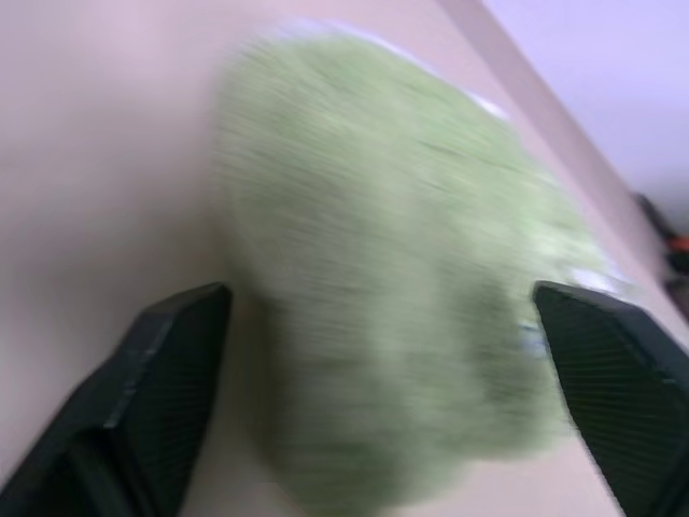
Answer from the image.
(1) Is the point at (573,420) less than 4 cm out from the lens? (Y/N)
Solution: N
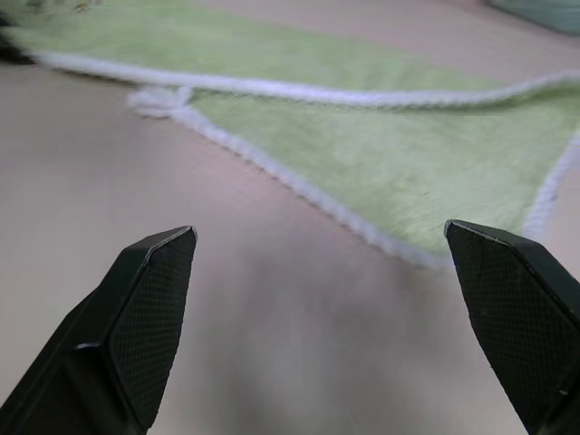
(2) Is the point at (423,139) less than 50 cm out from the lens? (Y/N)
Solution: Y
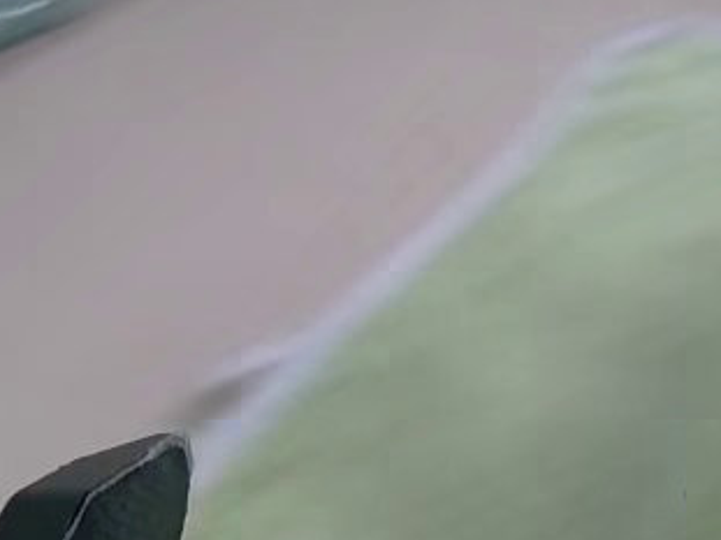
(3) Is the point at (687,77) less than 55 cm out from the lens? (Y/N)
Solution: Y
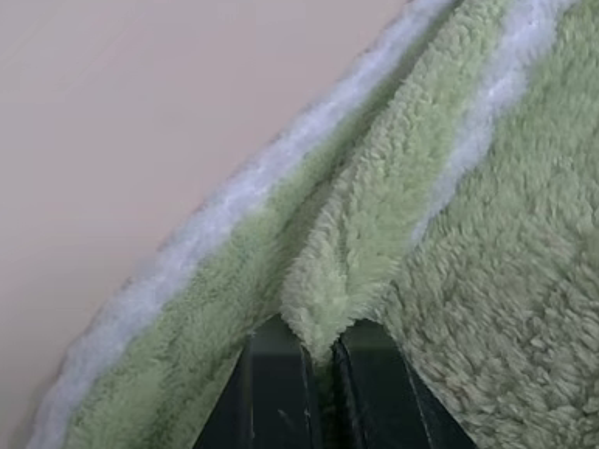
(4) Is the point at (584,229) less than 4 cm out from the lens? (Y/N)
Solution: N
